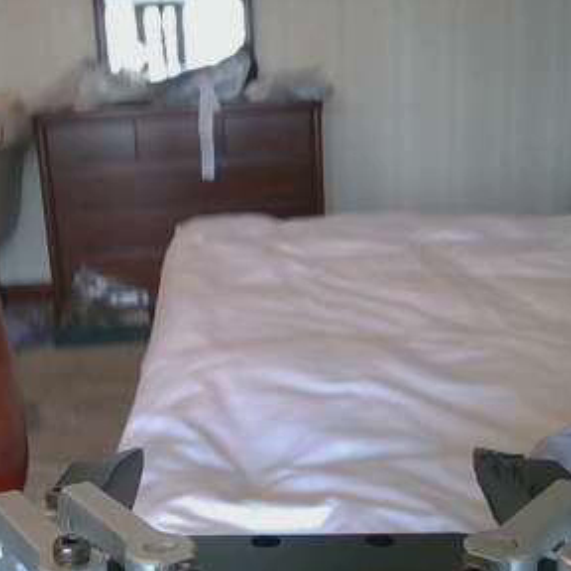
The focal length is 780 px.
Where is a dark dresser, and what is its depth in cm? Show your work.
Pixel: (123, 179)
Endpoints: (46, 214), (322, 185)
Span in pixels = √((322 - 46)² + (214 - 185)²) = 278 px
True span ≈ 115.3 cm
Distance = focal length × true span / span in pixels = 780 × 115.3 / 278 = 323.5 cm
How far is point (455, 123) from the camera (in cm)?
378.5
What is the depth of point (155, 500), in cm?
60.3
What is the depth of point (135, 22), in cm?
350.2
